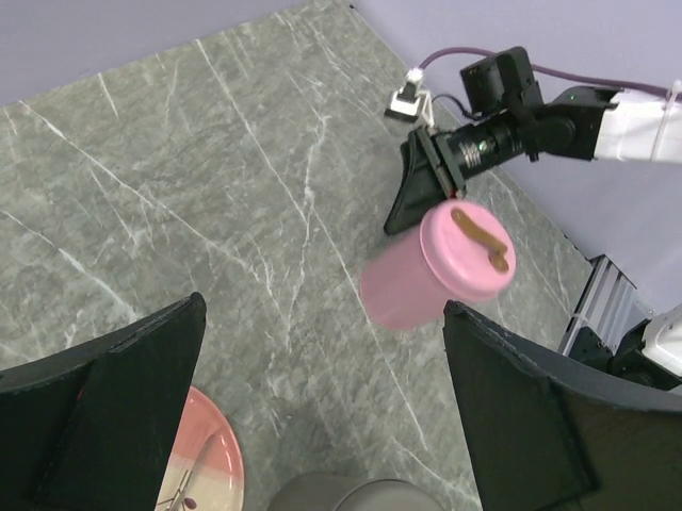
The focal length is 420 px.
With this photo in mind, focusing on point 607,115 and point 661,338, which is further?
point 661,338

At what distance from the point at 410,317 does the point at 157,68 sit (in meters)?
0.454

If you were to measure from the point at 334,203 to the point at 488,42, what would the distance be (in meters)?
0.421

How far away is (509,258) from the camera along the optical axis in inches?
16.73

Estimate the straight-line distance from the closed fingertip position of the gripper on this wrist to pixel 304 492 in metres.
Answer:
0.277

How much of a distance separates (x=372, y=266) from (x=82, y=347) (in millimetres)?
440

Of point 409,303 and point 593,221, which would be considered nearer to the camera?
point 409,303

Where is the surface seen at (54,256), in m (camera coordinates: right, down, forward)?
(-0.278, -0.002, 0.404)

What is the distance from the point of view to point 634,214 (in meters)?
0.728

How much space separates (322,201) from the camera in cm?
56.6

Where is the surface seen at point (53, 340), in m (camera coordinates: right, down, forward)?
(-0.261, 0.075, 0.377)

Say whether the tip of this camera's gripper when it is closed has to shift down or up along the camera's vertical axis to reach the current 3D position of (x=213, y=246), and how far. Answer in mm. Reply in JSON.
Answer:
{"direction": "up", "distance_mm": 31}

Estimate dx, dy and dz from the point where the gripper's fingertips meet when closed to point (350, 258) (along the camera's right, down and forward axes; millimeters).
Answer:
(20, -18, 401)

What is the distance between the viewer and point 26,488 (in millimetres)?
69

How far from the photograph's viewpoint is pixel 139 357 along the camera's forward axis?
10.2 centimetres

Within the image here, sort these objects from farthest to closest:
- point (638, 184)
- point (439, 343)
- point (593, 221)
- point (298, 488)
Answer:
point (593, 221) → point (638, 184) → point (439, 343) → point (298, 488)

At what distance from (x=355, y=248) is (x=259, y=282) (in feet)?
0.467

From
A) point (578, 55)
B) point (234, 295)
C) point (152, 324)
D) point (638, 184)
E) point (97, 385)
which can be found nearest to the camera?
point (97, 385)

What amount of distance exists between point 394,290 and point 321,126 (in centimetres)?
28.6

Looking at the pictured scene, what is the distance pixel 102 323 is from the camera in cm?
39.9

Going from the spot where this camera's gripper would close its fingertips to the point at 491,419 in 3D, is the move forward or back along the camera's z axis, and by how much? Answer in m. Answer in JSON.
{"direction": "back", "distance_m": 0.046}

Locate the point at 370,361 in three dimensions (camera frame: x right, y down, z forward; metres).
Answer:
(0.037, 0.125, 0.504)

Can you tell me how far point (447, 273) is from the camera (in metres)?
0.406

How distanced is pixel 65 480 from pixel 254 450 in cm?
37.0

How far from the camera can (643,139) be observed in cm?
39.7

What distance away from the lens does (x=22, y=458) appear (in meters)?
0.066

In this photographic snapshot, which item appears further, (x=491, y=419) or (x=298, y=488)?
(x=298, y=488)
